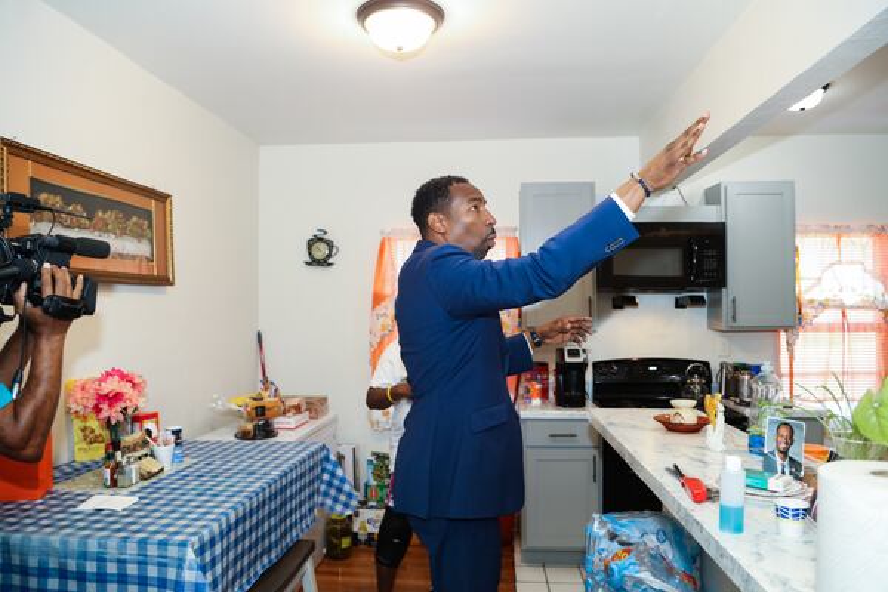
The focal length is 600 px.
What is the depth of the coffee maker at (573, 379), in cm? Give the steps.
Edge pixels: (572, 343), (569, 408)
Actual size ≈ 37.1 cm
Apparent size = √((572 − 569)² + (408 − 343)²) = 65 px
Distance = focal length × actual size ÷ apparent size = 600 × 37.1 ÷ 65 = 342.5 cm
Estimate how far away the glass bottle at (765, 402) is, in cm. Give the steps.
Edge pixels: (764, 362), (761, 433)
Actual size ≈ 38.2 cm
Apparent size = √((764 − 761)² + (433 − 362)²) = 71 px
Distance = focal length × actual size ÷ apparent size = 600 × 38.2 ÷ 71 = 322.8 cm
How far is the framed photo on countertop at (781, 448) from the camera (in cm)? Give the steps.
Edge pixels: (784, 418), (783, 474)
Actual size ≈ 14.1 cm
Apparent size = √((784 − 783)² + (474 − 418)²) = 56 px
Distance = focal length × actual size ÷ apparent size = 600 × 14.1 ÷ 56 = 151.1 cm
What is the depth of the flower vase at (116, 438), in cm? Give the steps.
Edge pixels: (114, 423), (117, 451)
Actual size ≈ 10.7 cm
Apparent size = √((117 − 114)² + (451 − 423)²) = 28 px
Distance = focal length × actual size ÷ apparent size = 600 × 10.7 ÷ 28 = 229.3 cm
